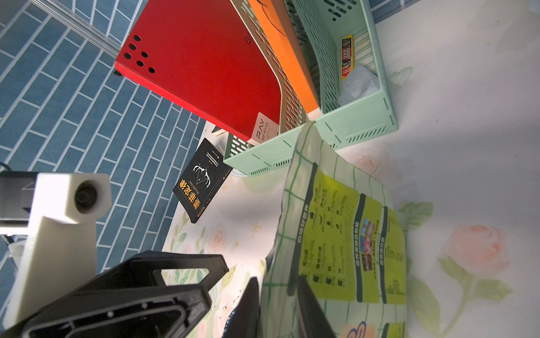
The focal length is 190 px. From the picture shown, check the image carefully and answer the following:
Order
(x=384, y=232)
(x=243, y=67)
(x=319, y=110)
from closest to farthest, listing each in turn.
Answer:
(x=384, y=232) → (x=319, y=110) → (x=243, y=67)

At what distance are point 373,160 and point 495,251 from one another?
0.523 feet

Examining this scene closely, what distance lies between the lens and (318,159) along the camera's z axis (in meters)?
0.123

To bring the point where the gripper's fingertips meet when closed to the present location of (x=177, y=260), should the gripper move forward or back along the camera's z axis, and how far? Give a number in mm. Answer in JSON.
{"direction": "forward", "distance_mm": 51}

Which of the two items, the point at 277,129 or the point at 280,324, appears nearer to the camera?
the point at 280,324

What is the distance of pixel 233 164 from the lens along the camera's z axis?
1.432 feet

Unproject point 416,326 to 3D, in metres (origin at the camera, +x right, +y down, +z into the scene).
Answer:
(0.159, 0.156, 0.210)

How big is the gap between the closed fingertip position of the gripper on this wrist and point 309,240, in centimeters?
3.0

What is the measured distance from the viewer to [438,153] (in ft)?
0.829

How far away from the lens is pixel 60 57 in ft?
1.874

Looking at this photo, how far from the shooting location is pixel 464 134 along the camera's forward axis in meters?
0.242

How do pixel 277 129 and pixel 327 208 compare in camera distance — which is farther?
pixel 277 129

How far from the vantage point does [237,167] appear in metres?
0.450

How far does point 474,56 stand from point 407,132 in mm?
127

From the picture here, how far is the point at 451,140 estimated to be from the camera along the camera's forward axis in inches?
9.79

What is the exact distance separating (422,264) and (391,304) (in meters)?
0.089

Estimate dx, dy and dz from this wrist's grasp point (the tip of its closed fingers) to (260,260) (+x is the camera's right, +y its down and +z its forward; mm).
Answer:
(-25, 109, 283)

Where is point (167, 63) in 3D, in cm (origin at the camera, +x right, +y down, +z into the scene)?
(-16.6, -16.4, 29.8)

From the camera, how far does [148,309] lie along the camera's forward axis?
0.100 m

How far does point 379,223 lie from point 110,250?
79.5 centimetres

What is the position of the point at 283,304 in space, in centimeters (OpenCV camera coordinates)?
(0.5, 5.7, 8.9)

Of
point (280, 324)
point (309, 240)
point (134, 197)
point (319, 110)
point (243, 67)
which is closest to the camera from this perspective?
point (280, 324)

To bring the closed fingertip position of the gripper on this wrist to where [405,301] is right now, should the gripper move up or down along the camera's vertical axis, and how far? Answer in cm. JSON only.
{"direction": "down", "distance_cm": 6.9}

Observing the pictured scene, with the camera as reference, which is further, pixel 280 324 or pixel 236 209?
pixel 236 209

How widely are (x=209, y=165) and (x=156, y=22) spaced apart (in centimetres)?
35.8

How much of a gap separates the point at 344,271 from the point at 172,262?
0.128 metres

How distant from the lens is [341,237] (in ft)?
0.439
